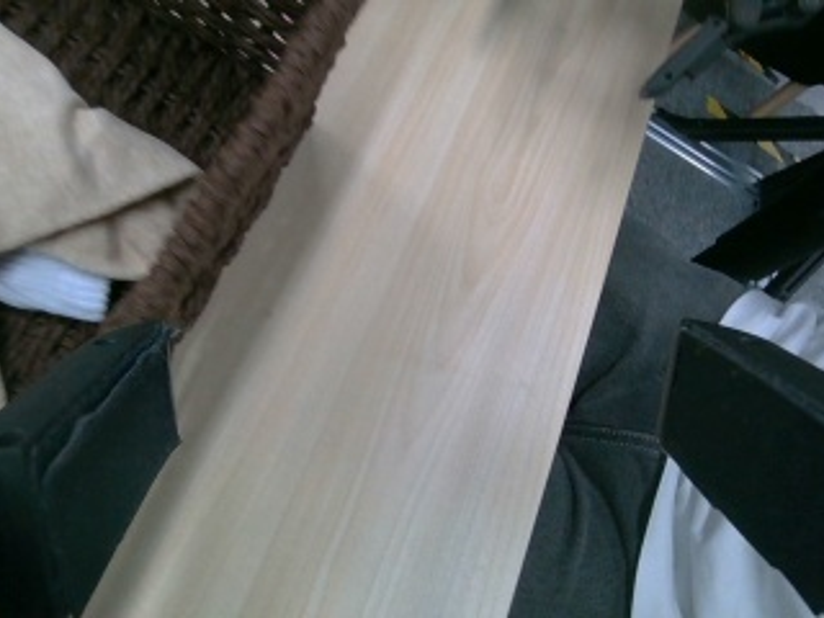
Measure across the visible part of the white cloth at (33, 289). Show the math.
Actual span ≈ 2.0 cm
Endpoints: (28, 311), (42, 256)
Span in the image = √((42 - 28)² + (311 - 256)²) = 57 px
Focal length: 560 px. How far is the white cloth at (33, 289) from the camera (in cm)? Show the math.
Distance from the camera = focal length × actual span / span in the image = 560 × 2.0 / 57 = 19.6 cm
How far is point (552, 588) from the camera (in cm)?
31.8
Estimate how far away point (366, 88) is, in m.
0.277
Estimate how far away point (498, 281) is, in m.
0.277
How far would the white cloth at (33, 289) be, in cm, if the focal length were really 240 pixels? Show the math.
Distance from the camera = focal length × actual span / span in the image = 240 × 2.0 / 57 = 8.4 cm
